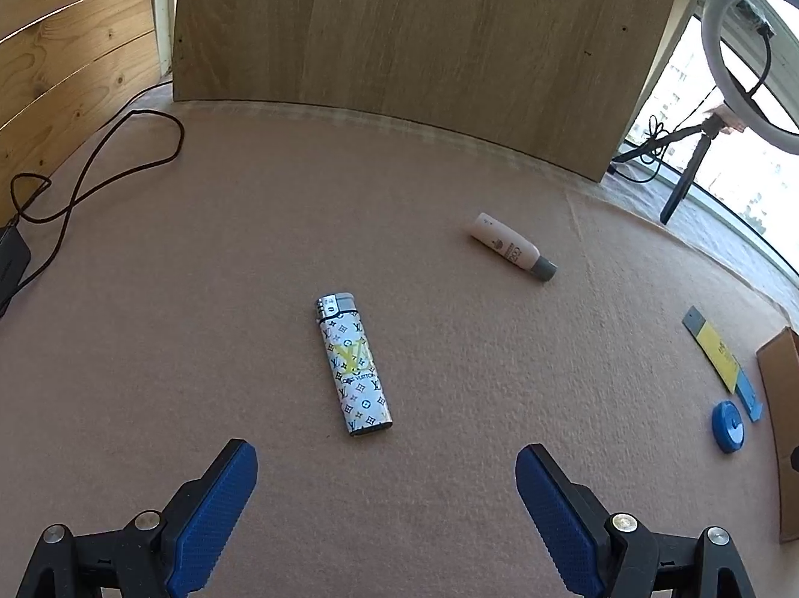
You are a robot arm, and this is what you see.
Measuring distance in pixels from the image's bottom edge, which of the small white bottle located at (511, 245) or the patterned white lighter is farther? the small white bottle
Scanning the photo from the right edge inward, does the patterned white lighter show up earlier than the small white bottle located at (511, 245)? no
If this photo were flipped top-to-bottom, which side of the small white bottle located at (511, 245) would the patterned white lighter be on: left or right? left
